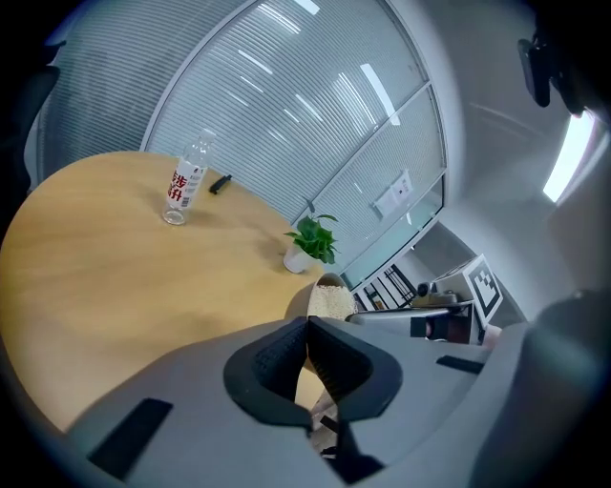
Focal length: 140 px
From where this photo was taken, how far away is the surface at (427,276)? Roughly 279.8 centimeters from the viewpoint.
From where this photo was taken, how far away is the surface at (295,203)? Roughly 99.3 centimeters from the viewpoint.
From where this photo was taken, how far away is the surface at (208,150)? Roughly 22.9 centimeters from the viewpoint.
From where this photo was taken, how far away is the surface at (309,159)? Roughly 82.2 centimeters from the viewpoint.
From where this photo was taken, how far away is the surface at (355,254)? Roughly 166.5 centimeters from the viewpoint.
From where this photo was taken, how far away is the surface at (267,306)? Roughly 31.7 centimeters from the viewpoint.
